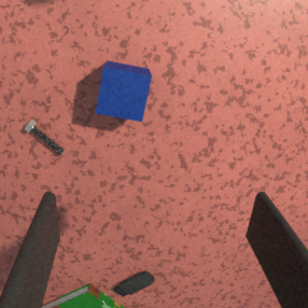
Determine whether point (x=214, y=220) is positioned at a distance of less than 4.5 in from the camera. (Y/N) -> N
Compute the norm of the vector from the cube at (x=124, y=90) to point (x=214, y=220). Use inches. A rough figure will do. Leave out the unit. -> 6
Would you say the bolt at (x=43, y=137) or the cube at (x=124, y=90) is farther from the camera? -> bolt
Any idea how far the plug at (x=134, y=283) is from the bolt at (x=43, y=137)? Use inches. A rough figure will do. Leave out the unit. -> 6
